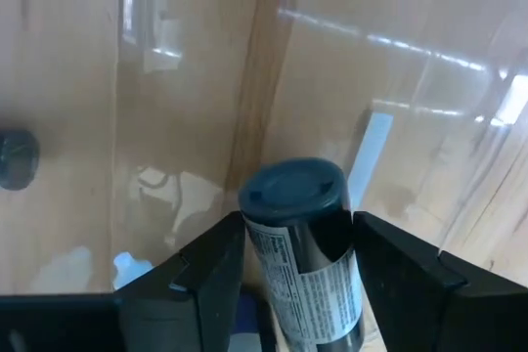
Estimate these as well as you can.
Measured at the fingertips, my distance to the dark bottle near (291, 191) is two centimetres.
